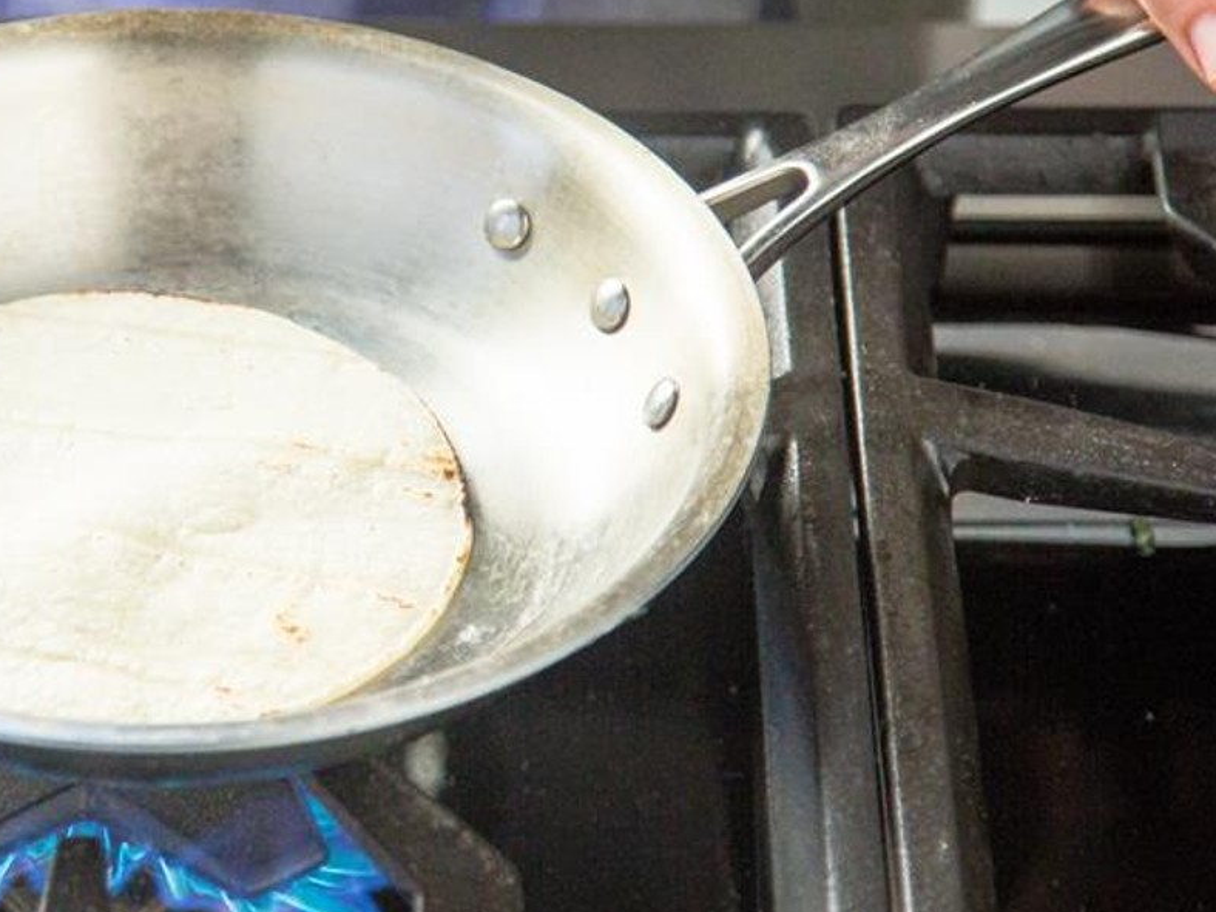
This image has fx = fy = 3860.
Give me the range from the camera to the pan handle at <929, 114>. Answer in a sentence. The camera is 81.9 centimetres from the pan handle at <929, 114>.
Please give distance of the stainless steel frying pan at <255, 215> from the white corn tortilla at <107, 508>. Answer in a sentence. The distance is about 9.2 centimetres.
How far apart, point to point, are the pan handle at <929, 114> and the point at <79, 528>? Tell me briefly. About 20.0 centimetres.
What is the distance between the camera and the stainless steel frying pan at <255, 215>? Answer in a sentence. That's 86.9 centimetres.
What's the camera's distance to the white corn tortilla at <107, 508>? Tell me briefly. About 80.9 centimetres from the camera.
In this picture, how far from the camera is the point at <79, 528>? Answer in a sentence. I'd say 80.3 centimetres.
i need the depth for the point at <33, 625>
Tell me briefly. 78.0 centimetres or so.
